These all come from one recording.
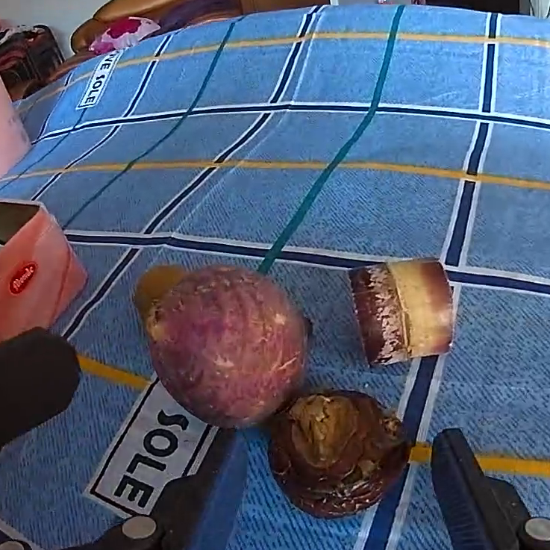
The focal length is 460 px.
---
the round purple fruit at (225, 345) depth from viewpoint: 12 cm.
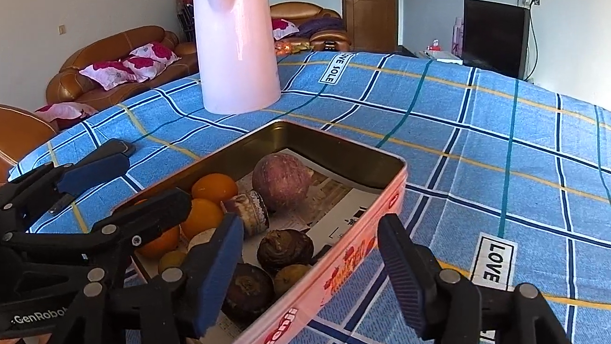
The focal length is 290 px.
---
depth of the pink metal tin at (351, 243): 16 cm.
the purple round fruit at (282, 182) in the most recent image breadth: 4 cm.
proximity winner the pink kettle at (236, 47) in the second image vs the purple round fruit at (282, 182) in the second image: The purple round fruit.
